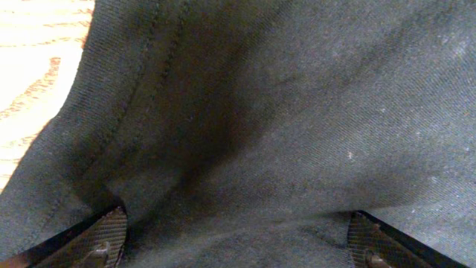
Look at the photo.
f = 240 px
With 2 centimeters more along my pointing direction, would I still be short of the black fabric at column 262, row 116?
(1) No
(2) Yes
1
how far left-right is the black fabric relative to the hand
(Unit: cm)
Right by 0.9 centimeters
